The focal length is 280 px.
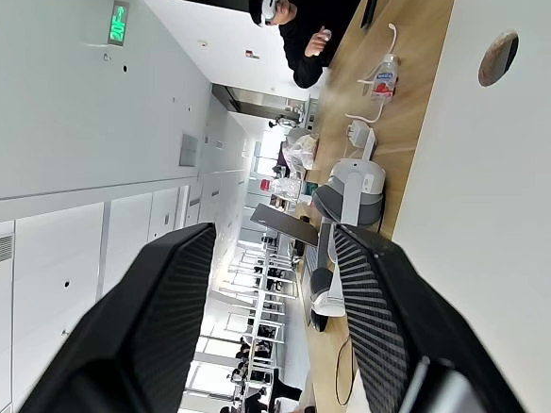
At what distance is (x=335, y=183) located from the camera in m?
0.493

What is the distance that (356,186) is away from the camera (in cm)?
45.5

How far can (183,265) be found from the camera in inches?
2.88

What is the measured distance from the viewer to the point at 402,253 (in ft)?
0.234

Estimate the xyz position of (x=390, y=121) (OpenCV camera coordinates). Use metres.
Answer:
(0.221, -0.164, 0.552)

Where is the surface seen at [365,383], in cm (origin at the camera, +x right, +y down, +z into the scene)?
(2.4, 4.7, 7.3)

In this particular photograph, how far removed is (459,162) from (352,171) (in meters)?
0.181

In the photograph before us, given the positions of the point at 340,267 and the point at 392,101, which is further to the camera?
the point at 392,101

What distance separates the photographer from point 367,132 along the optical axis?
64.8cm

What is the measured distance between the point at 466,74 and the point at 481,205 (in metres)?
0.167

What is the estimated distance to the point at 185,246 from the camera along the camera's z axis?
2.94 inches

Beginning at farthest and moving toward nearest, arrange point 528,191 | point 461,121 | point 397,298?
point 461,121 > point 528,191 > point 397,298

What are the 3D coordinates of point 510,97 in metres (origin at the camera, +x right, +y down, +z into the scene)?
(0.210, -0.097, 0.253)

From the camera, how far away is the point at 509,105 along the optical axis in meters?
0.254

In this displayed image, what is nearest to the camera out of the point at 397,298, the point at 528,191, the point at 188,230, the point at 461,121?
the point at 397,298

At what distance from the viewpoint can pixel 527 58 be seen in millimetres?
241

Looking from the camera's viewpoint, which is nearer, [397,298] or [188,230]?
[397,298]

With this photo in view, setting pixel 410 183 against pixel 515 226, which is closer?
pixel 515 226

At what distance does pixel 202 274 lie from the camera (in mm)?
88

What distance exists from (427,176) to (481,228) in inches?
4.99

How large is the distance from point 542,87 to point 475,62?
0.384ft

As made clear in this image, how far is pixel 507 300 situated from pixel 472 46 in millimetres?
285

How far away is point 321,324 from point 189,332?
0.725 meters
